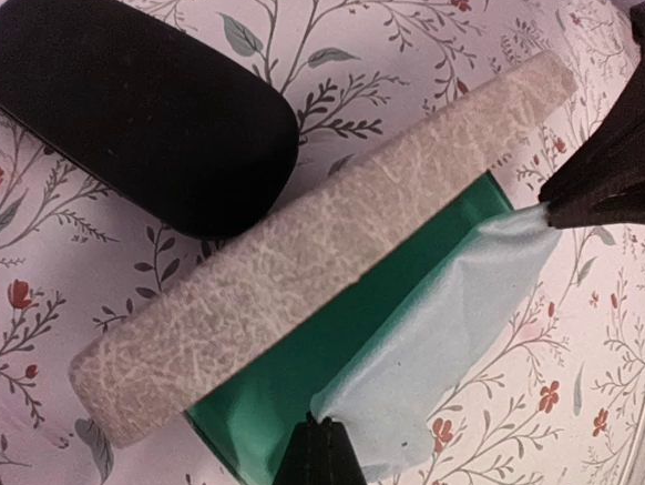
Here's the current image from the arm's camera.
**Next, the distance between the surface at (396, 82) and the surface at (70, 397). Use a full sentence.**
The direct distance between the surface at (396, 82) and the surface at (70, 397) works out to 20.3 cm.

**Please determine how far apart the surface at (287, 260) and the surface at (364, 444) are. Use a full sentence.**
The real-world distance between the surface at (287, 260) and the surface at (364, 444) is approximately 8.1 cm.

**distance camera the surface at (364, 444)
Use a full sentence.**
The z-distance from the camera to the surface at (364, 444) is 10.9 cm.

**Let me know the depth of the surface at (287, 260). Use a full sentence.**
The estimated depth of the surface at (287, 260) from the camera is 6.0 cm.

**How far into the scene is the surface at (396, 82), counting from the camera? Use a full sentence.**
In this image, the depth of the surface at (396, 82) is roughly 17.8 cm.

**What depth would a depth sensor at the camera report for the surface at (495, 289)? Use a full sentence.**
The photo places the surface at (495, 289) at a depth of 12.8 cm.

